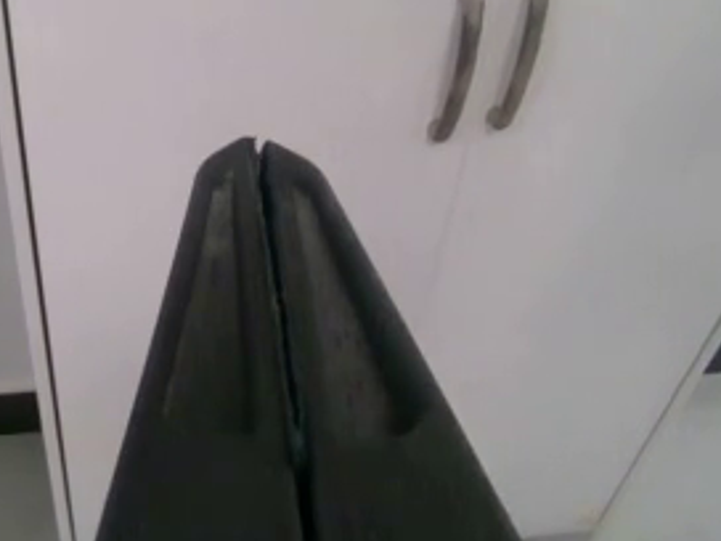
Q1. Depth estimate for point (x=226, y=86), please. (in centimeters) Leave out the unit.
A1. 44.5

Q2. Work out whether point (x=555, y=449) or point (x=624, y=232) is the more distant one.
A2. point (x=555, y=449)

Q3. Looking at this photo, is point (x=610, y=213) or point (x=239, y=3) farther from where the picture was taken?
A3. point (x=610, y=213)

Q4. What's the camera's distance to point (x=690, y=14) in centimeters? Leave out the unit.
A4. 49.8

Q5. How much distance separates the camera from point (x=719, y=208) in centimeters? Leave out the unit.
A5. 61.9

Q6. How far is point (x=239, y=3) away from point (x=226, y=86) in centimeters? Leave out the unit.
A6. 4.7

